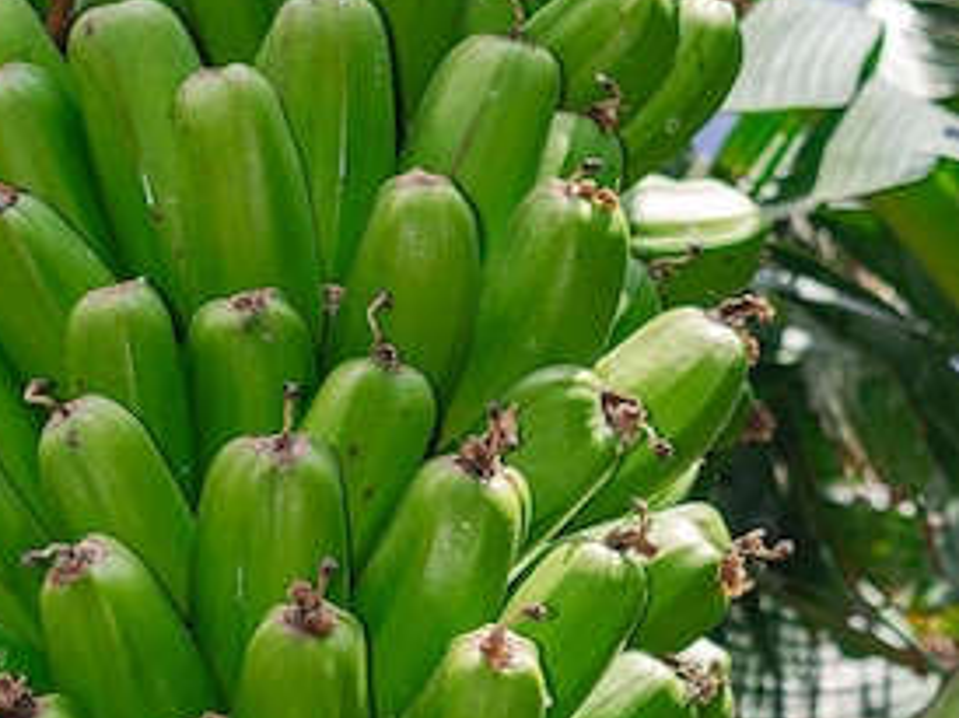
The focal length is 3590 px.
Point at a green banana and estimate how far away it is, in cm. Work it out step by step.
Position in the image: (134, 127)
Edges: (120, 1), (180, 316)
Apparent size = √((180 − 120)² + (316 − 1)²) = 321 px
Actual size ≈ 12.8 cm
Distance = focal length × actual size / apparent size = 3590 × 12.8 / 321 = 143.2 cm
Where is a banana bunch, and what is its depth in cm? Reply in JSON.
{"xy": [239, 558], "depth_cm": 129.6}
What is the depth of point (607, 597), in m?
1.33
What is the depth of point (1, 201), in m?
1.39
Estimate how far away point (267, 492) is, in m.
1.28
